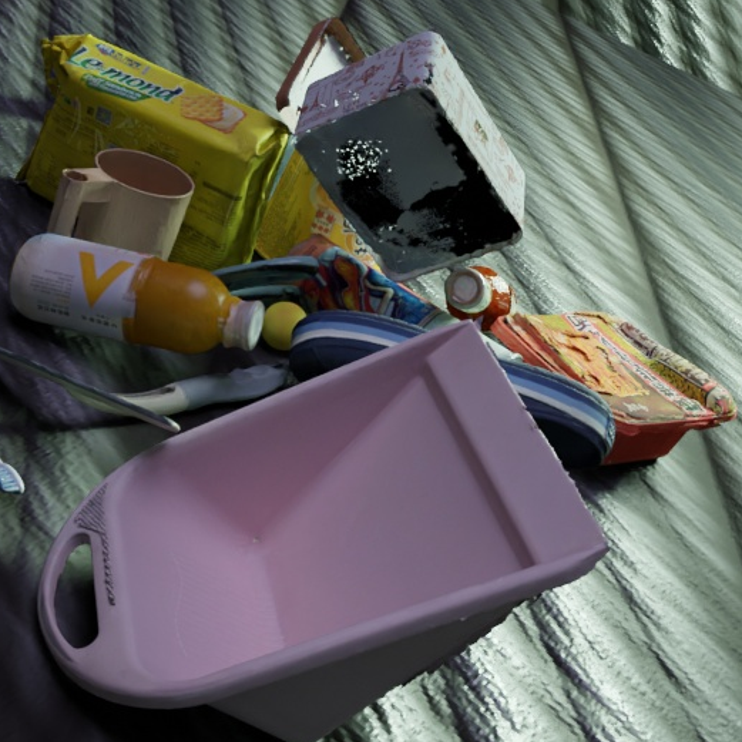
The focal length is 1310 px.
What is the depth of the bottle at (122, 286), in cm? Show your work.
Opposite edges: (11, 270), (261, 326)
Physical span across the line of sight ≈ 19.1 cm
Span in pixels = √((261 − 11)² + (326 − 270)²) = 256 px
Depth = focal length × physical span ÷ span in pixels = 1310 × 19.1 ÷ 256 = 97.7 cm
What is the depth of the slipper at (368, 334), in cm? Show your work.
Opposite edges: (295, 331), (614, 436)
Physical span across the line of sight ≈ 25.5 cm
Span in pixels = √((614 − 295)² + (436 − 331)²) = 336 px
Depth = focal length × physical span ÷ span in pixels = 1310 × 25.5 ÷ 336 = 99.4 cm
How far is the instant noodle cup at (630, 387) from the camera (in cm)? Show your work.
Opposite edges: (493, 324), (736, 414)
Physical span across the line of sight ≈ 22.4 cm
Span in pixels = √((736 − 493)² + (414 − 324)²) = 259 px
Depth = focal length × physical span ÷ span in pixels = 1310 × 22.4 ÷ 259 = 113.3 cm
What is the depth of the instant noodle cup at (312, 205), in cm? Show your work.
Opposite edges: (254, 253), (374, 253)
Physical span across the line of sight ≈ 11.6 cm
Span in pixels = 374 − 254 = 120 px
Depth = focal length × physical span ÷ span in pixels = 1310 × 11.6 ÷ 120 = 126.6 cm
